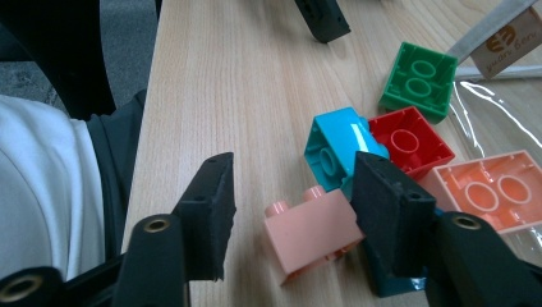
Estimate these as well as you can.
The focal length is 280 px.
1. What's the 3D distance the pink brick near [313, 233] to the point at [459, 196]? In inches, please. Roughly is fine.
Just about 3 in.
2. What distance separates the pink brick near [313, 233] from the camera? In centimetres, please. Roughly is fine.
Maybe 10 cm.
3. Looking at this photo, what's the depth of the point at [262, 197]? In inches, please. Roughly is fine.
Looks like 5 in.
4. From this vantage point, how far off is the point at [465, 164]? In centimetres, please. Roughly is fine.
12 cm.
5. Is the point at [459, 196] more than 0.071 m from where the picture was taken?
Yes.
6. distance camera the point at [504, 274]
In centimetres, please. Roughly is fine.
Depth: 5 cm.
